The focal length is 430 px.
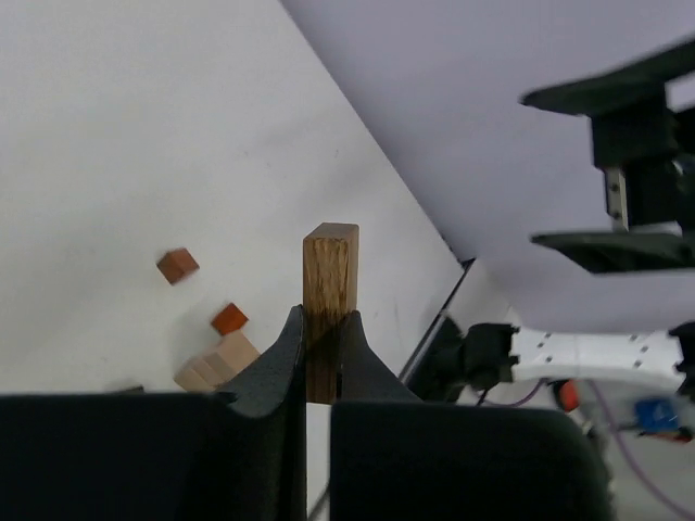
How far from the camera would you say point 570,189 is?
2.366ft

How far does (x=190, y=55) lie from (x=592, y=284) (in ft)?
2.591

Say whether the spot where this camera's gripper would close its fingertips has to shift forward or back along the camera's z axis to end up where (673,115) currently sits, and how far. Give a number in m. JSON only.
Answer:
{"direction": "forward", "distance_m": 0.125}

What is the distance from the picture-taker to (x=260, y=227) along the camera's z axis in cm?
58.1

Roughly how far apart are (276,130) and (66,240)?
0.346m

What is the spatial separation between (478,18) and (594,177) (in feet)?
1.035

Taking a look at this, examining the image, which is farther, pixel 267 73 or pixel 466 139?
pixel 466 139

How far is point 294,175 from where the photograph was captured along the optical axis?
2.149 feet

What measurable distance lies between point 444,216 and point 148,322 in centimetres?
61.3

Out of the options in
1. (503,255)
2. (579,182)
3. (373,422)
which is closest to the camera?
(373,422)

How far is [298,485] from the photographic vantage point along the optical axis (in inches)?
2.74

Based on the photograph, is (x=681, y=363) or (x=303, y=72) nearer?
(x=681, y=363)

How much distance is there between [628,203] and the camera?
300 mm

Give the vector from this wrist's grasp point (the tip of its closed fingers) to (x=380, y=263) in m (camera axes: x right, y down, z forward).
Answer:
(0.064, -0.018, 0.561)

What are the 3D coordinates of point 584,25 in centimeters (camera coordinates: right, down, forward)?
(33.7, -33.6, 59.3)

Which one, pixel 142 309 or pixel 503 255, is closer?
pixel 142 309

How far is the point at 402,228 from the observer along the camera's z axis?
77.9 cm

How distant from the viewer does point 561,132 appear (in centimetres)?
68.0

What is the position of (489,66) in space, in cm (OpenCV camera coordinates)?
(23.2, -31.8, 68.2)

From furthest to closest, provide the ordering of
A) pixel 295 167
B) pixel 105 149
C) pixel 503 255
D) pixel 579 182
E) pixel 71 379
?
pixel 503 255
pixel 579 182
pixel 295 167
pixel 105 149
pixel 71 379

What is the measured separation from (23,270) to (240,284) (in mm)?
221

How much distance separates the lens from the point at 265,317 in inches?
21.25

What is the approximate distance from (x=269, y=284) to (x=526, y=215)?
19.83 inches

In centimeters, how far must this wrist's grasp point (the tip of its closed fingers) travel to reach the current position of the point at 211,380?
29.4

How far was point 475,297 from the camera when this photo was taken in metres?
0.837

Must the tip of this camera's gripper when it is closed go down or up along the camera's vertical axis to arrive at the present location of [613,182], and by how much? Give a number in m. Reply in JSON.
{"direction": "up", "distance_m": 0.076}

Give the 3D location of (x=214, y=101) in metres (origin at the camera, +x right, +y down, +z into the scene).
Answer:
(-0.188, -0.232, 0.605)
